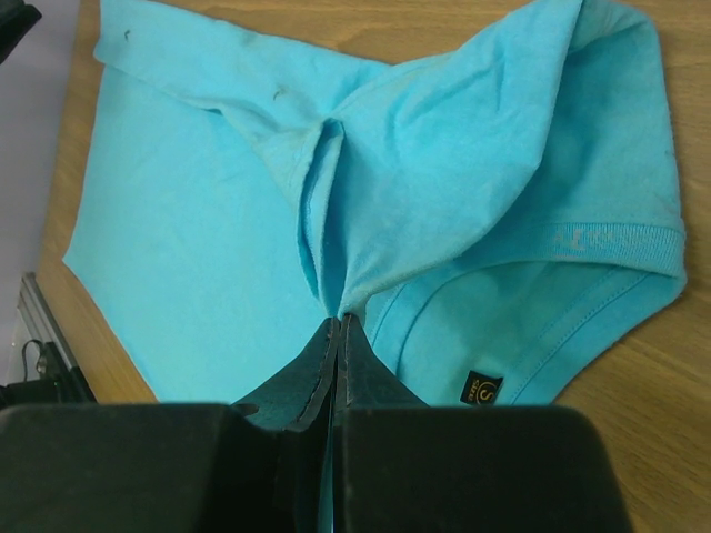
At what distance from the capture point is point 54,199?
2.182ft

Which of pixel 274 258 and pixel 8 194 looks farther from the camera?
pixel 8 194

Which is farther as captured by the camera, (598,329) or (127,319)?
(127,319)

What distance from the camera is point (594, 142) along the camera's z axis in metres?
0.179

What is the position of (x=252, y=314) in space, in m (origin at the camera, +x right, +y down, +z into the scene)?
(-0.080, 0.034, 0.335)

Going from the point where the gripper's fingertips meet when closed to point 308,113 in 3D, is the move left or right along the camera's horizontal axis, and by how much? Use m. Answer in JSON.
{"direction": "left", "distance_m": 0.027}

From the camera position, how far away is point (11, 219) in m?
0.713

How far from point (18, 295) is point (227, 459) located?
972 mm

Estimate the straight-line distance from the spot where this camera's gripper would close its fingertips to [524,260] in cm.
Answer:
9.4

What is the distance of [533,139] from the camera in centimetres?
16.3

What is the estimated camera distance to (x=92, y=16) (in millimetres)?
570

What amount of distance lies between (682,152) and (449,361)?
0.437 feet

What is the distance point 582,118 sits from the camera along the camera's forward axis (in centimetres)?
18.2

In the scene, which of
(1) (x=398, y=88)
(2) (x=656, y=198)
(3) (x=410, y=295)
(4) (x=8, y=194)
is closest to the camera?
(2) (x=656, y=198)

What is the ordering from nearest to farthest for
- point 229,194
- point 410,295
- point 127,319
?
point 410,295, point 229,194, point 127,319

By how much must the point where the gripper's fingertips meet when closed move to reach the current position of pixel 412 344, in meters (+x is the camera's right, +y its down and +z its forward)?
(0.035, 0.021, 0.087)

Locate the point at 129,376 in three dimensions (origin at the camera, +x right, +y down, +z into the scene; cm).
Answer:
(-25.3, 11.9, 48.3)

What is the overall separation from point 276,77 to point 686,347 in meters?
0.286

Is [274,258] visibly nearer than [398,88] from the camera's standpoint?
No

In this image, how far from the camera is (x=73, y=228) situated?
60.7cm

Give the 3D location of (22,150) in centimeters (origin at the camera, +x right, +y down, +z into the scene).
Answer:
(-51.2, -18.2, 66.3)

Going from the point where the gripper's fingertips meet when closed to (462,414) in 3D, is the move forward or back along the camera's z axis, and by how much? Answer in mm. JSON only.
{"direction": "back", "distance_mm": 116}

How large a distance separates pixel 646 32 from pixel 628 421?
0.504ft

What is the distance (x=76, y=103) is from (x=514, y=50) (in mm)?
650

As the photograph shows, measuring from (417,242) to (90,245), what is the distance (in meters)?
0.530

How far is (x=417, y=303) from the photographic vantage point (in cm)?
23.6

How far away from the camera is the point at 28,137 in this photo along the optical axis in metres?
0.655
